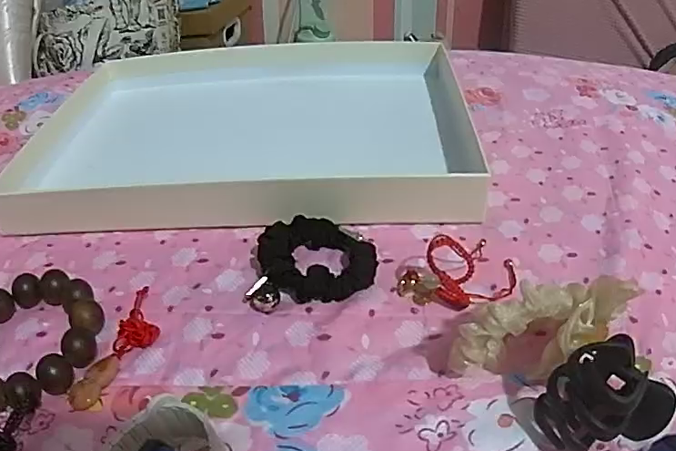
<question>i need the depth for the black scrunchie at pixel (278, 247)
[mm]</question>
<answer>291 millimetres</answer>
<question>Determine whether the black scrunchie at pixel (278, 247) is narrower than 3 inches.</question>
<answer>yes</answer>
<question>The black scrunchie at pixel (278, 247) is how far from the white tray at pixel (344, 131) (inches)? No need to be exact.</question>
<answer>6 inches</answer>
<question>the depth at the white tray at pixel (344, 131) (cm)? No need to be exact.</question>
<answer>42 centimetres</answer>
